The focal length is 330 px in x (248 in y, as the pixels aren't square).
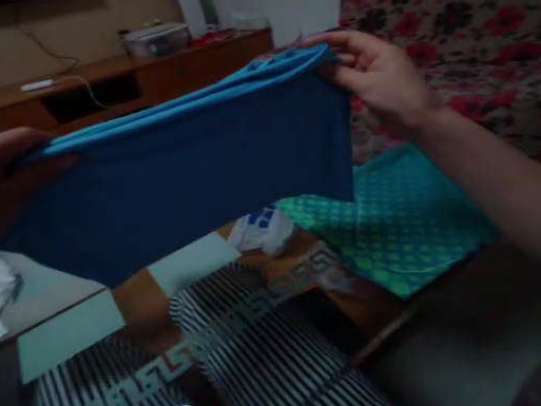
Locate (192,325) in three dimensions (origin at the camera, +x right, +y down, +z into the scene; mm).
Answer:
(-120, 243, 542)

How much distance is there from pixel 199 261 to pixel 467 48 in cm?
129.4

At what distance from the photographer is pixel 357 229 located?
501 mm

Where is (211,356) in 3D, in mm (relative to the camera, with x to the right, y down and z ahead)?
(-83, 275, 502)

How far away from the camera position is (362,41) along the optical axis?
0.821 ft

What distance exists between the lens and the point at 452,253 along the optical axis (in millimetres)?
442

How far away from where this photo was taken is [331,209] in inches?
21.25

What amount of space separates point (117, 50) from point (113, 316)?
6.581 feet

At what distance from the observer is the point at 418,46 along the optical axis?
1.184 m

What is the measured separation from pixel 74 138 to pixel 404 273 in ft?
1.330

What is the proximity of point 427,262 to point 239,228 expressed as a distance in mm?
493

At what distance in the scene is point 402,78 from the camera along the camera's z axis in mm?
243

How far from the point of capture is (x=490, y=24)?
1006 mm

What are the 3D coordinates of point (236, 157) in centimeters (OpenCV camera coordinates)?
(-3.1, -5.6, 29.2)

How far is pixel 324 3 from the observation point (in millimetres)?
1610

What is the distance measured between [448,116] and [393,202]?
0.309 meters

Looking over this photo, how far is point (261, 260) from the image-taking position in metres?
0.855
